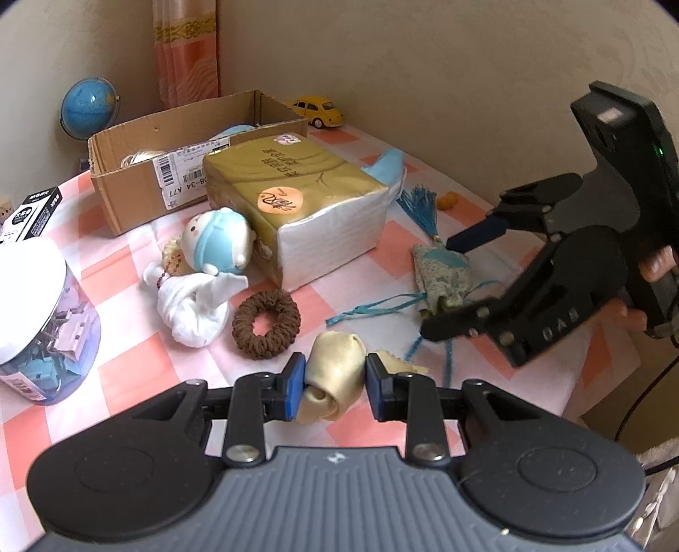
Is the wrapped tissue pack at column 306, row 204 or the open cardboard box at column 178, row 157 the nearer one? Reply in plain English. The wrapped tissue pack, I think.
Are the camera and the brown scrunchie at column 266, row 319 separated by more than 400 mm? Answer yes or no. No
From the camera, how far is point column 257, row 72? Reply in plain English. Maybe 587 mm.
Determine the distance from the open cardboard box at column 178, row 157 to the sachet at column 441, row 276. Reply in plain English. About 241 mm, straight-line.
What is the depth value of point column 175, row 312? Reply in plain English. 174 mm from the camera.
Checking: how far is the rolled cream cloth at column 335, row 376 from my camera right now? Reply in plain English. Around 136 mm.
If you stretched a string from the brown scrunchie at column 266, row 319 straight to the rolled cream cloth at column 335, row 376, how long would it be? Reply in plain English. My estimate is 84 mm.
